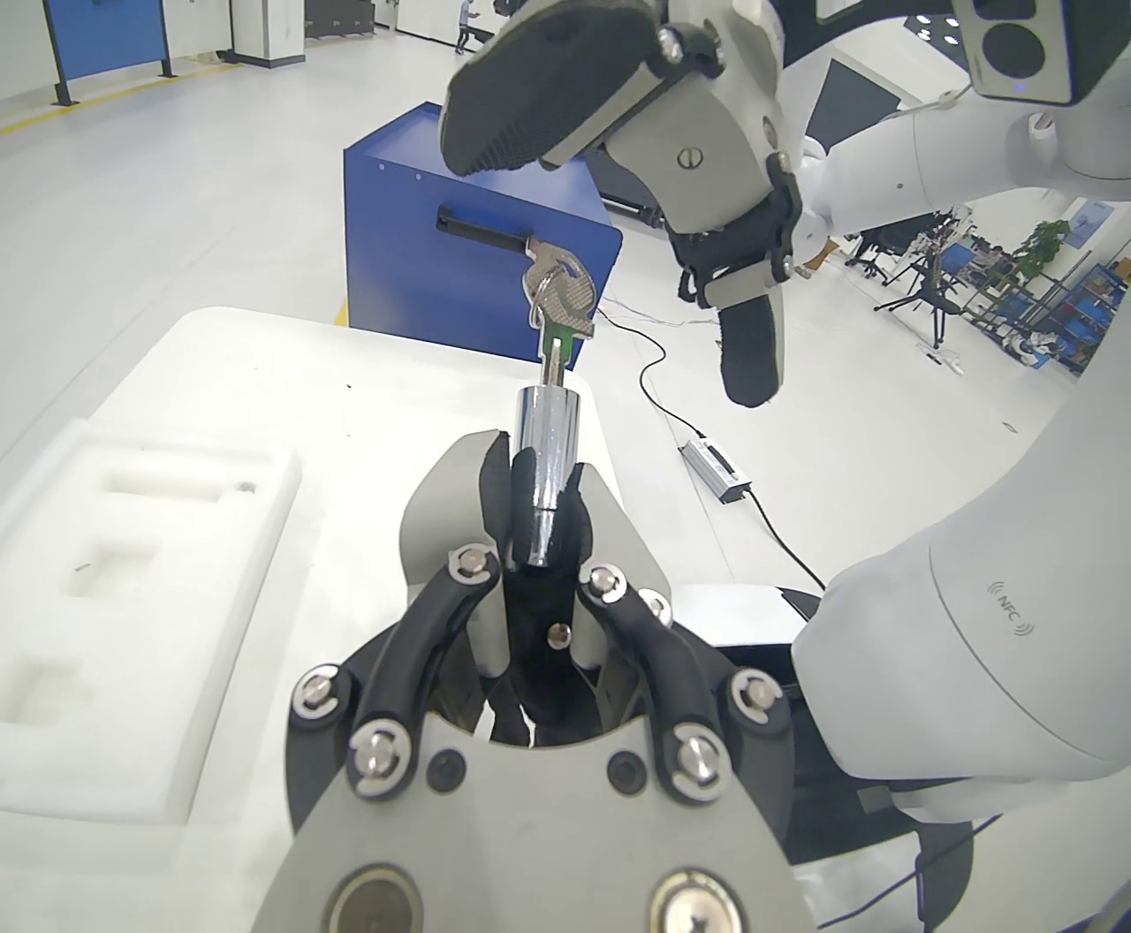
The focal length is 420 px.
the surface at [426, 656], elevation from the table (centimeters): 29.9
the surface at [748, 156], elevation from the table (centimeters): 37.2
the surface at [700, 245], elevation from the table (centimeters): 34.0
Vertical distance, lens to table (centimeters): 37.6
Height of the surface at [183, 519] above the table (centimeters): 2.6
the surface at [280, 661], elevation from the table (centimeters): 0.0
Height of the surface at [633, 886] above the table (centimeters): 31.5
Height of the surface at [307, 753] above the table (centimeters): 29.7
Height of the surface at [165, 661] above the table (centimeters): 3.2
